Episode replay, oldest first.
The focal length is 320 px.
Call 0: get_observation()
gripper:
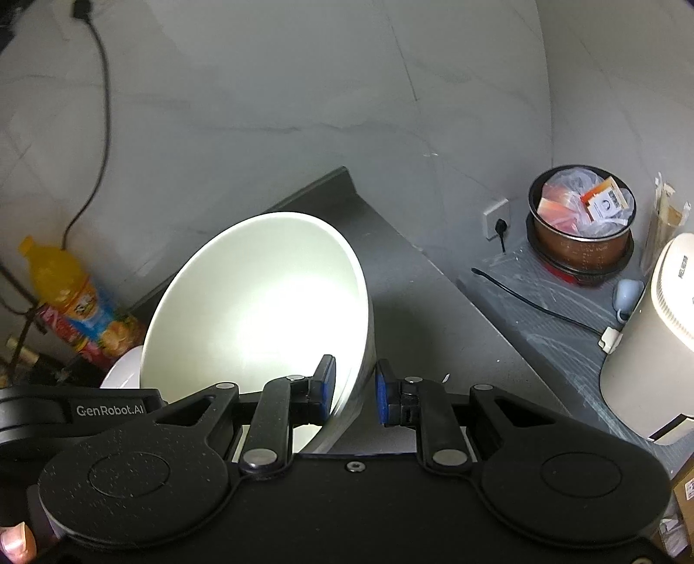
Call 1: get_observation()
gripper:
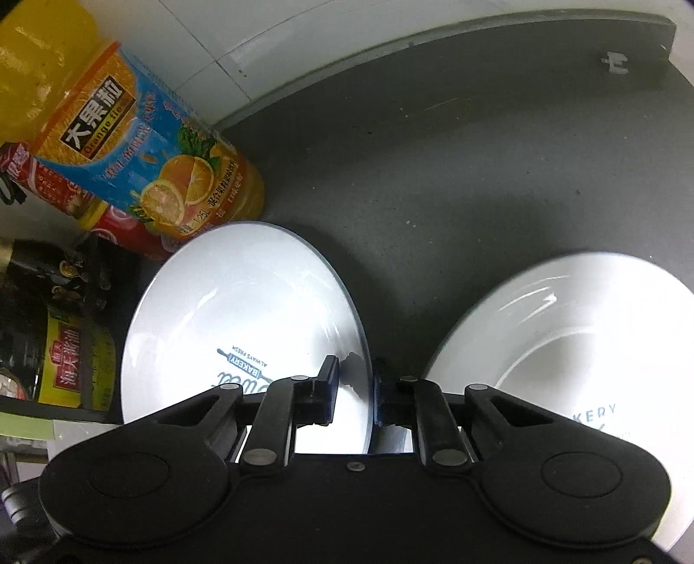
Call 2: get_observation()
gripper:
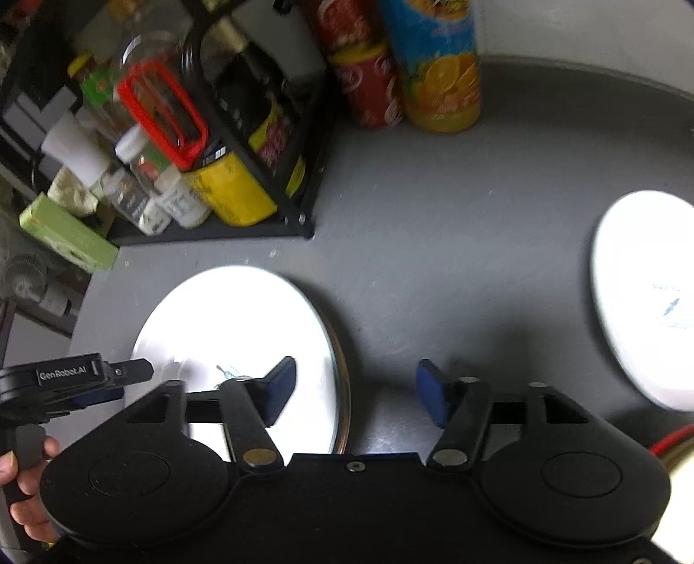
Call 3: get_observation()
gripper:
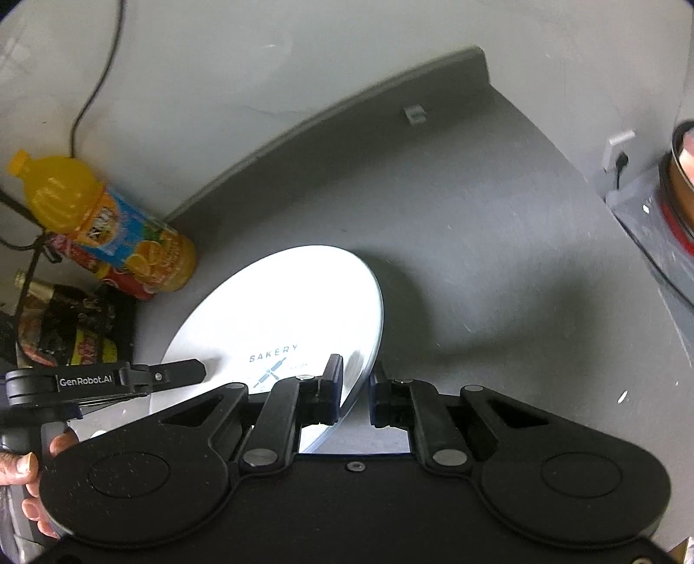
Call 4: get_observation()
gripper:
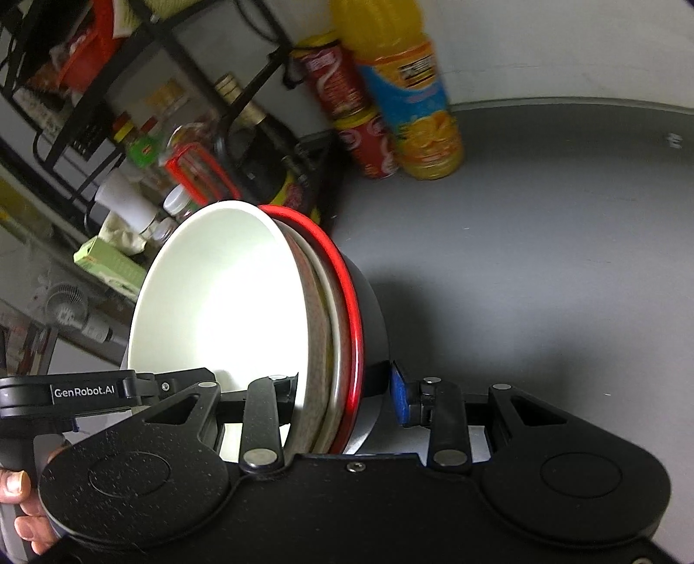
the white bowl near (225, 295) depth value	19.7 cm
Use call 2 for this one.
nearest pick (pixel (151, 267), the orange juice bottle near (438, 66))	the orange juice bottle near (438, 66)
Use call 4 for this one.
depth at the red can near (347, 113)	32.1 cm
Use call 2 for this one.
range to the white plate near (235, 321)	21.1 cm
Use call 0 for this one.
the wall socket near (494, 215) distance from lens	70.4 cm
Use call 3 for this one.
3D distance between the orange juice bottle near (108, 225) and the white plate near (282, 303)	24.3 cm
